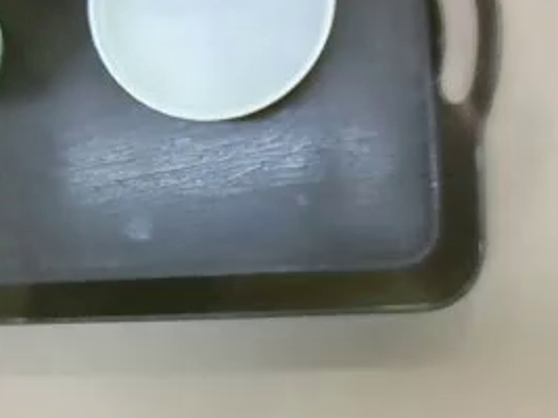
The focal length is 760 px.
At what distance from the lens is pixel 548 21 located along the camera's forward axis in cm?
38.4

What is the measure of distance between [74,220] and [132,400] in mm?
106

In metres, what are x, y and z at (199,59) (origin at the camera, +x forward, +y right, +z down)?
(0.384, -0.040, -0.077)

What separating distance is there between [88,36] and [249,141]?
0.105 metres

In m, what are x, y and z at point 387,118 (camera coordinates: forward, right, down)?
(0.389, 0.056, -0.047)

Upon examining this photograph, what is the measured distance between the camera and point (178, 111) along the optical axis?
1.128 ft

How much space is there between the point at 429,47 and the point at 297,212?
110 millimetres

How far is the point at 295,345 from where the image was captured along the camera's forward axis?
0.404 metres

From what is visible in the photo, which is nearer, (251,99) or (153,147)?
(251,99)

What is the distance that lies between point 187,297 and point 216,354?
4.2 cm

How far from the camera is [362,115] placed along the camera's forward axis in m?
0.390

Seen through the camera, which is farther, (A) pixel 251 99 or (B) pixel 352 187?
(B) pixel 352 187

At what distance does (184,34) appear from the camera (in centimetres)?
38.5

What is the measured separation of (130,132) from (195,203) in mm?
52

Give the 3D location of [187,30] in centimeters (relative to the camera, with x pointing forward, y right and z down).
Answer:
(38.5, -4.6, -9.3)

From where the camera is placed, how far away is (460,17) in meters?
0.372

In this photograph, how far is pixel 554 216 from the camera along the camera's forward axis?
38.9 centimetres

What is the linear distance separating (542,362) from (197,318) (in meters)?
0.188

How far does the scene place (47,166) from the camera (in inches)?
15.95

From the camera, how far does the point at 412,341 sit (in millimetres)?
399
